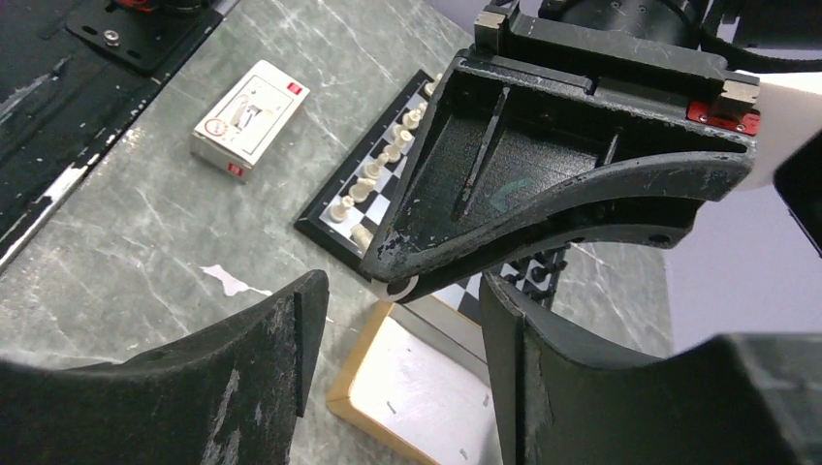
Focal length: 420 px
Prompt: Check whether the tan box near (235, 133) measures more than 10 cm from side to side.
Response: no

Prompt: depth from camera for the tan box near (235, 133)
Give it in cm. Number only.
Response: 35.1

